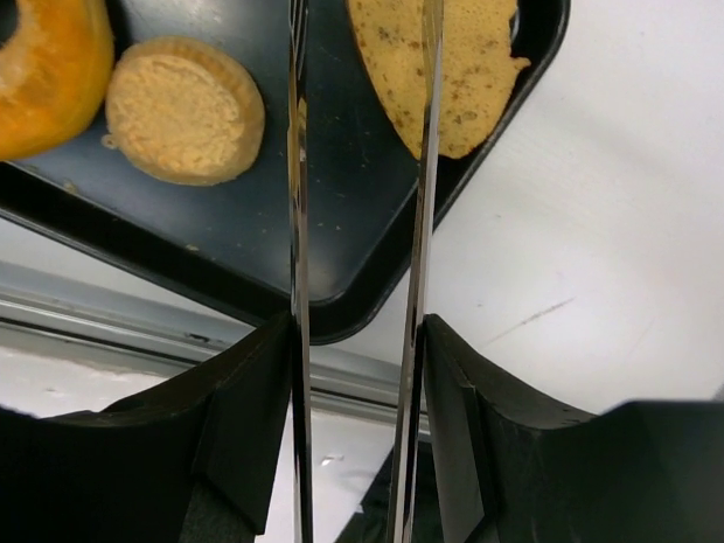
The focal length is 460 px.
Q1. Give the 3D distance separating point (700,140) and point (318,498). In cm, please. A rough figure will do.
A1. ~37 cm

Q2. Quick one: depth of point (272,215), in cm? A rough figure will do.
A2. ~26 cm

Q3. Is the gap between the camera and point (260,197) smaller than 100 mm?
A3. nope

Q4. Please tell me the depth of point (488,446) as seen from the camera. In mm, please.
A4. ~64 mm

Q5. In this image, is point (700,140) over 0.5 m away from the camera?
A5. nope

